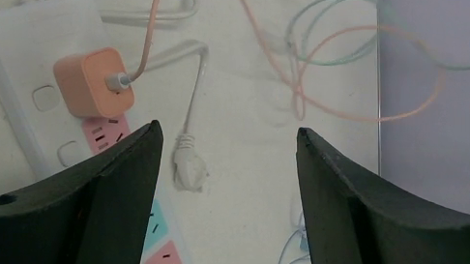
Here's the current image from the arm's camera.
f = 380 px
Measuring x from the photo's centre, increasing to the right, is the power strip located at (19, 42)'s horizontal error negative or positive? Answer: negative
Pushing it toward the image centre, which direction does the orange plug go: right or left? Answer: right
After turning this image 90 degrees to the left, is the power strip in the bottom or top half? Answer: bottom
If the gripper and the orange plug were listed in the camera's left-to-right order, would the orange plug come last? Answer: no
